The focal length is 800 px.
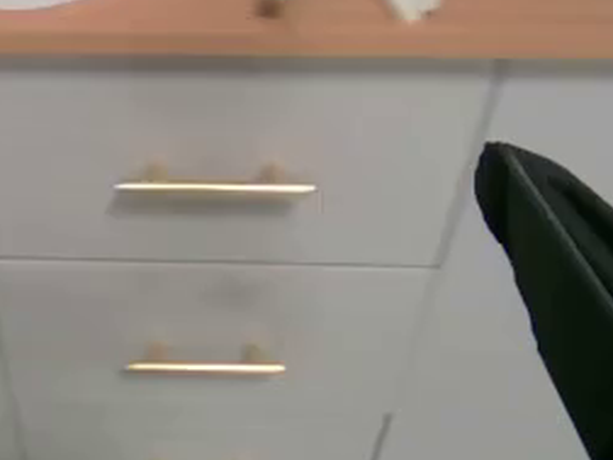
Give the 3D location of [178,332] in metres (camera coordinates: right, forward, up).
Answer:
(-0.117, 0.723, -0.094)

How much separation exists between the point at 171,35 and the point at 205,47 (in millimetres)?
24

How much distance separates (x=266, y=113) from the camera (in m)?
0.562

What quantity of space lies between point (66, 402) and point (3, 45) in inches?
16.90

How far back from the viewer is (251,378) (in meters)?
0.788

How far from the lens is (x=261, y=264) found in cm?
67.4

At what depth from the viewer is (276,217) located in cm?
63.7

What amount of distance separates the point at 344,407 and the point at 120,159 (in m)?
0.391

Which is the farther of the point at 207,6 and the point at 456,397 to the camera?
the point at 456,397

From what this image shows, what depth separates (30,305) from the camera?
26.56 inches

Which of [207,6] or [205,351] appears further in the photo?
[205,351]

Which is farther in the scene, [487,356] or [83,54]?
[487,356]

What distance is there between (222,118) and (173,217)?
10.5 cm

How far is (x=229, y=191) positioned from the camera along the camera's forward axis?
590mm

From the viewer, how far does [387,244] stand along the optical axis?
0.675 meters

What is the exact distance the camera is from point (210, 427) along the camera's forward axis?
0.841m

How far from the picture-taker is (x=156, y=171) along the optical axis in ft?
1.926

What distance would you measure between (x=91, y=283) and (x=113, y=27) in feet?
0.837

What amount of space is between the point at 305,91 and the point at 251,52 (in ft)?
0.181

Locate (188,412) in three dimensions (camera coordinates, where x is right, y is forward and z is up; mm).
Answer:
(-122, 818, -188)

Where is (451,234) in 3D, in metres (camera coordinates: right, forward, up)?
(0.111, 0.674, -0.003)
